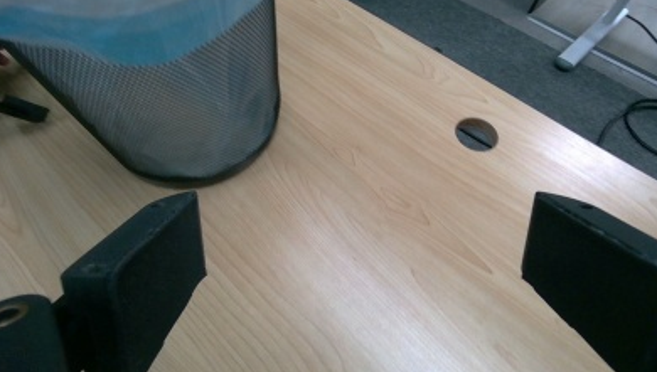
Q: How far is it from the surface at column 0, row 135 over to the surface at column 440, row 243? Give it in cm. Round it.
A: Roughly 49 cm
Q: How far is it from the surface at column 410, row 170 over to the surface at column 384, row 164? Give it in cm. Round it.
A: Roughly 3 cm
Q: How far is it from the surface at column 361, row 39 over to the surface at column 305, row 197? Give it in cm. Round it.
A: Roughly 26 cm
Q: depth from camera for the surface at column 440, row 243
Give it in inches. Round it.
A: Roughly 14 in
